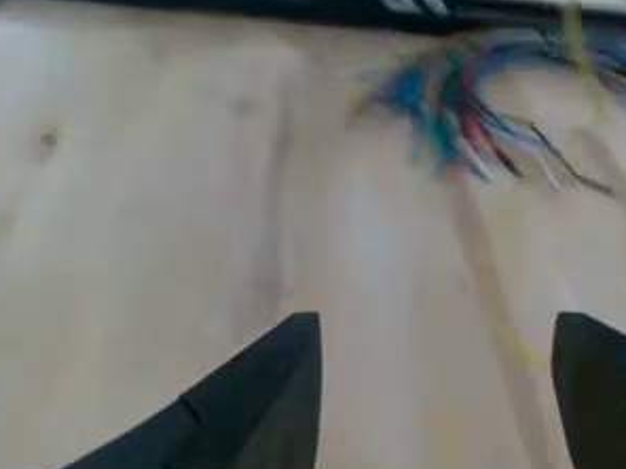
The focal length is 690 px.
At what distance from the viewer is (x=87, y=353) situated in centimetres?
28.1

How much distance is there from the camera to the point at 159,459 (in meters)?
0.063

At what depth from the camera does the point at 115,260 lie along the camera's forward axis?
325 millimetres

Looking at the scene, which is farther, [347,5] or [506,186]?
[347,5]

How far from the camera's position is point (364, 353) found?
0.956ft

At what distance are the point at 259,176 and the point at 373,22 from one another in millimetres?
245

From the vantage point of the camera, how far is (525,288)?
0.334 meters

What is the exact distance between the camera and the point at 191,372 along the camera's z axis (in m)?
0.277

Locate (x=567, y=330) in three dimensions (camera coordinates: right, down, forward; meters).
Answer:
(0.038, 0.014, 0.099)

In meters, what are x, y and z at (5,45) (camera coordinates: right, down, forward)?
(-0.208, -0.129, 0.485)

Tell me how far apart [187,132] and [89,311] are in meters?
0.156

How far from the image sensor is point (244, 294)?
0.314m

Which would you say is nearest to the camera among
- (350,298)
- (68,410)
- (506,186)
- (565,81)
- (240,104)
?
(68,410)

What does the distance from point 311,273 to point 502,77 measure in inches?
11.21

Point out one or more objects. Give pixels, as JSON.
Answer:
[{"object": "multicoloured wires", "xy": [468, 91]}]

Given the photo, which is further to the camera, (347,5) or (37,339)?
(347,5)

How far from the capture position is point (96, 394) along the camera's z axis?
0.265 metres
